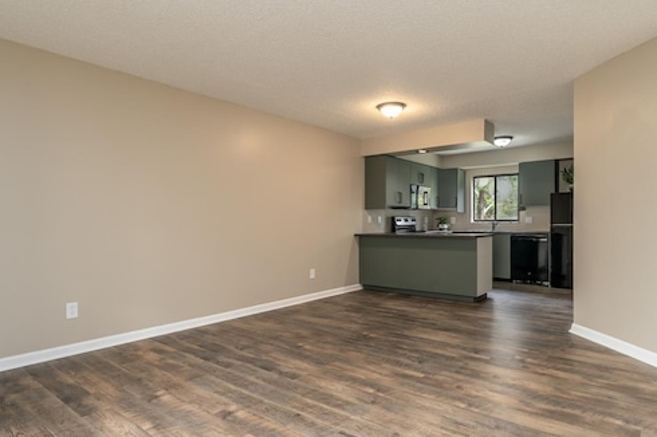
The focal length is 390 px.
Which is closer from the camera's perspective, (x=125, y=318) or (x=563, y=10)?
(x=563, y=10)

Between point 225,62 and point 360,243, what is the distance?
364 centimetres

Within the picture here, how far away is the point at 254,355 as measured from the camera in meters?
3.13

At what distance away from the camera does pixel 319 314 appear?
14.9 ft

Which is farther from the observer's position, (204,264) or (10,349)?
(204,264)

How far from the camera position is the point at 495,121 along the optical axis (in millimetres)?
5144

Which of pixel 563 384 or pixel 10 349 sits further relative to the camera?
pixel 10 349

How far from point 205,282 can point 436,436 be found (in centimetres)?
296

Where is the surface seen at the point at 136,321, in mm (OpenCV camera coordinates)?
(-1751, 942, 3630)

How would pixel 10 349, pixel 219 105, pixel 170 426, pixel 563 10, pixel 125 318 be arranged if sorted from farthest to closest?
pixel 219 105, pixel 125 318, pixel 10 349, pixel 563 10, pixel 170 426

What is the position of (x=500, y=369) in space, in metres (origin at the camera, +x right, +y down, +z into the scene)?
(1.24, 1.08, 2.74)

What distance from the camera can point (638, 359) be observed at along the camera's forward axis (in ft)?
9.38

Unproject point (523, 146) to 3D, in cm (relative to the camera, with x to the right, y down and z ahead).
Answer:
(341, -124, 675)

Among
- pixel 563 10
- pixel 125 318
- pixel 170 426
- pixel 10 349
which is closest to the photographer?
pixel 170 426

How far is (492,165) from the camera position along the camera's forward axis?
7.24 metres

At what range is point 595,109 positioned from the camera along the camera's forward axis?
3.40m

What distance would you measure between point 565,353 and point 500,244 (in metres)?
3.90

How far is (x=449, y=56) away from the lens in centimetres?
317

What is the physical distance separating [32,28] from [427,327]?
13.2 ft

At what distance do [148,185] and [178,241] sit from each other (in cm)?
62

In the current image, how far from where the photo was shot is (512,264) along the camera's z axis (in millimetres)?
6555

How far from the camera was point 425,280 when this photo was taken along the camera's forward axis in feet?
17.9

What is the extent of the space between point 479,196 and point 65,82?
6840 mm
